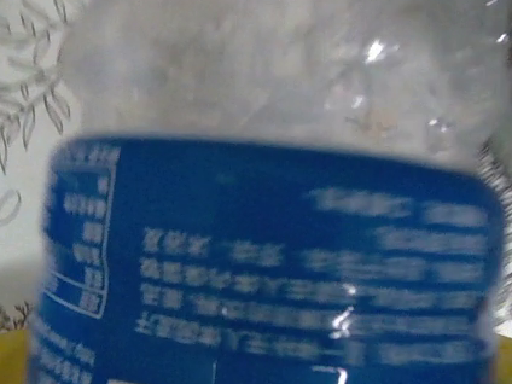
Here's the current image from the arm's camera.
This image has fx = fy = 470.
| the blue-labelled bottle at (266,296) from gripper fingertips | 1.8 in |
